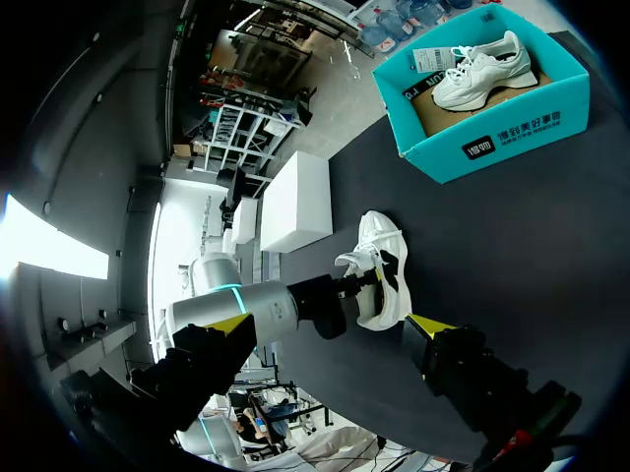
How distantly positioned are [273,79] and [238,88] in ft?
7.900

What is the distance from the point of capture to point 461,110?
1.065 feet

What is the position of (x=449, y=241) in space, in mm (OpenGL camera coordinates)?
(244, 2, -373)

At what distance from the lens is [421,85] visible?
0.389m

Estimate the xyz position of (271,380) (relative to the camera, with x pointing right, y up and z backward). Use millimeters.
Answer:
(-657, -1540, -1873)

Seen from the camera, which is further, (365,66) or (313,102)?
(313,102)

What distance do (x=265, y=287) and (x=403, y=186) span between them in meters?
0.399

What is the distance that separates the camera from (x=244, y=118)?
3.363 m

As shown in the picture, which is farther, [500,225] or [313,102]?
[313,102]

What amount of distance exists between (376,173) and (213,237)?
3.810m

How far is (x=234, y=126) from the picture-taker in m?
2.924

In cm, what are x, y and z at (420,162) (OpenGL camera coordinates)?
(16.0, 14.1, -32.1)

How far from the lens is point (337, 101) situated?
229.7 cm

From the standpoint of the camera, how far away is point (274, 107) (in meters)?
2.724

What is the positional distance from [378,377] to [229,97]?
3.537 metres

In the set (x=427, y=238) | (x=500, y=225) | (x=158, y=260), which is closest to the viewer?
(x=500, y=225)

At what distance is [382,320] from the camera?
39.3cm

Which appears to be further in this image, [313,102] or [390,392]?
[313,102]

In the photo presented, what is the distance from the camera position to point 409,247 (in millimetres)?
457

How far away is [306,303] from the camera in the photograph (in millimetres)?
312

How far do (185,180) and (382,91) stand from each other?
17.009 feet

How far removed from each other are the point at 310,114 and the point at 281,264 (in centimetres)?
283.0

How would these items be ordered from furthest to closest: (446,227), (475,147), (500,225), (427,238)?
1. (427,238)
2. (446,227)
3. (500,225)
4. (475,147)
